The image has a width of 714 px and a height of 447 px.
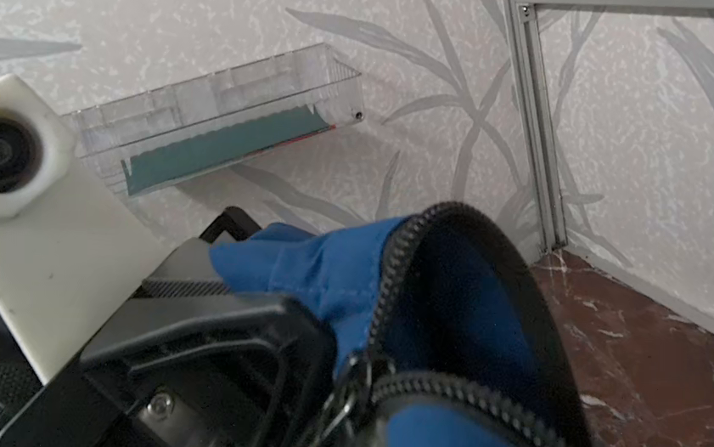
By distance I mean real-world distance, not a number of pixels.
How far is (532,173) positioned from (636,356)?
0.323 metres

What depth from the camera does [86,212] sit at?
19.0 centimetres

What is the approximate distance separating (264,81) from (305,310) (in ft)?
2.055

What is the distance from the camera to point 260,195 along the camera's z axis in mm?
773

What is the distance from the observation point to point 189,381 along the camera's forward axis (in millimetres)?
168

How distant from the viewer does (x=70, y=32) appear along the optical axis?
630 millimetres

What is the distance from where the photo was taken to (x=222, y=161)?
0.623m

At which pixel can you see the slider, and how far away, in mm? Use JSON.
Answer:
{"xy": [348, 399], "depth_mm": 105}

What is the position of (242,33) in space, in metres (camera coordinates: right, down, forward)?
(-0.141, -0.222, 0.694)

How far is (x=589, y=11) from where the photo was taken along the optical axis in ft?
2.314

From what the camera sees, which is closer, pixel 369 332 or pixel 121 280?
pixel 369 332

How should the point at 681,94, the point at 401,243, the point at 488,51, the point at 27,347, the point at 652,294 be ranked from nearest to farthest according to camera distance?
the point at 401,243 < the point at 27,347 < the point at 681,94 < the point at 652,294 < the point at 488,51

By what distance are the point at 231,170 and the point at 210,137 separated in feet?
0.247

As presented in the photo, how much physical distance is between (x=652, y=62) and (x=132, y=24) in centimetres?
61.5

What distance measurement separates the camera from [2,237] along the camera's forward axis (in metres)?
0.174

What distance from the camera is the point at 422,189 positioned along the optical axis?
2.826 feet

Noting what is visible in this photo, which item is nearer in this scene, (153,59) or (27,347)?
(27,347)

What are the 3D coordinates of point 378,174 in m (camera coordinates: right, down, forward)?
(0.032, -0.070, 0.827)
